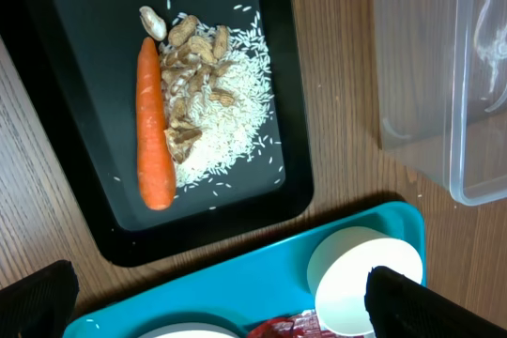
Is the carrot or the shallow black rectangular tray @ (72,38) located farther from the gripper's fingertips?
Answer: shallow black rectangular tray
To place the shallow black rectangular tray @ (72,38) at the teal tray @ (250,290), would a person move it down or up in the picture?
Answer: down
Which way in the frame, right or left, does the teal tray @ (250,290) need to be nudged to align with the gripper?
Answer: left
